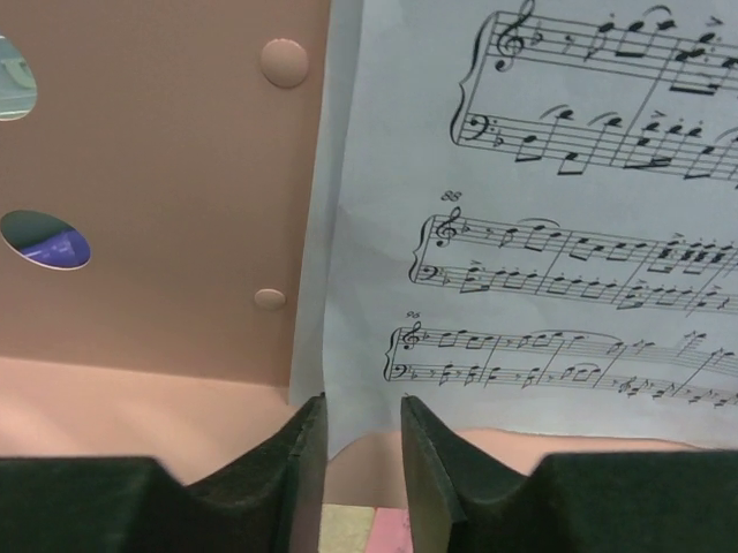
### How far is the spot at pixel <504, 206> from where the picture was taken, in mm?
99 millimeters, roughly.

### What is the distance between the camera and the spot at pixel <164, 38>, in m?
The camera is 0.081 meters from the spot at pixel <164, 38>.

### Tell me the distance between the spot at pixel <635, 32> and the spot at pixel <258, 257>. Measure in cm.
Close to 8.5 centimeters.

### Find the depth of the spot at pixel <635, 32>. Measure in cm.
It's roughly 7.6 centimeters from the lens.

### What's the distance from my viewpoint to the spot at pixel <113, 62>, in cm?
That's 8.3 centimeters.

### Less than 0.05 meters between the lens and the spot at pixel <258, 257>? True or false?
False.

